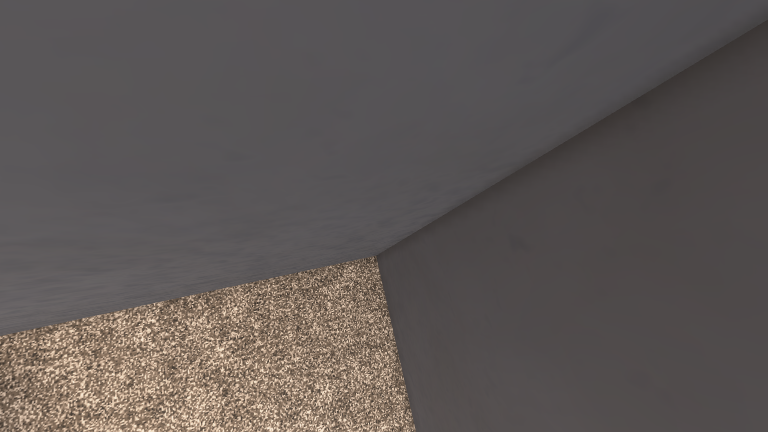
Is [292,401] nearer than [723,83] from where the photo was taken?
No

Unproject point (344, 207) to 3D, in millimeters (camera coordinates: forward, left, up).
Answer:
(412, 60, 13)

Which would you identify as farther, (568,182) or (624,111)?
(568,182)

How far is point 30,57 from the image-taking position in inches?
4.22

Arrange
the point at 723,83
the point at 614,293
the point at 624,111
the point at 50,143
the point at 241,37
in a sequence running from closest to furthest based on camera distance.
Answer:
the point at 241,37 < the point at 50,143 < the point at 723,83 < the point at 624,111 < the point at 614,293

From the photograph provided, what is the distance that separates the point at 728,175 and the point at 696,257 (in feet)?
0.25

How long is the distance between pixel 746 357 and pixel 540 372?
0.890 ft

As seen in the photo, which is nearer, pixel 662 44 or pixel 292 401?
pixel 662 44

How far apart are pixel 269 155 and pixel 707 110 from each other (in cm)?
37.1

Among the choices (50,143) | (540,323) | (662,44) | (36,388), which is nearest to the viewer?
(50,143)

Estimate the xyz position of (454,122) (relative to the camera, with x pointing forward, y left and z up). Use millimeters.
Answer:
(237, -61, 81)

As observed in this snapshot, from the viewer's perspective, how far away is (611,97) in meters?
0.26

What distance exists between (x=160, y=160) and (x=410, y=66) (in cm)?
18.2

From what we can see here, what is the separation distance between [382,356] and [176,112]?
1.32 meters

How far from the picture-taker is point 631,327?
31.6 cm

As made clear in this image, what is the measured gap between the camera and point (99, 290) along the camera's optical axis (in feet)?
1.93

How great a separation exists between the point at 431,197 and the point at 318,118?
0.32 metres

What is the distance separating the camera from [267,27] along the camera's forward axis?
11.8cm

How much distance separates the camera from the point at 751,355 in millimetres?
231

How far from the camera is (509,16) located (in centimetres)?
14.2

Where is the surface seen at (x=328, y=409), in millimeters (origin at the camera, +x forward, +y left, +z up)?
(1155, 235, -821)

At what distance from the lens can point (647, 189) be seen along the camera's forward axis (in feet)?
0.92

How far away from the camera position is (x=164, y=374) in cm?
105.1
